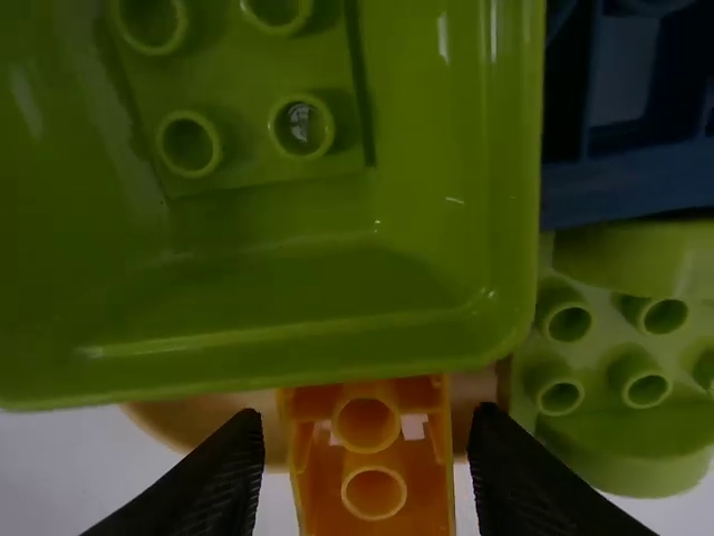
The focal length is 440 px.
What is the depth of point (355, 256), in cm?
6.5
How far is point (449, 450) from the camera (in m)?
0.08
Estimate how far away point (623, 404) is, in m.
0.08
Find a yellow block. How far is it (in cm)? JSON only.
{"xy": [374, 458], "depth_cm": 7.5}
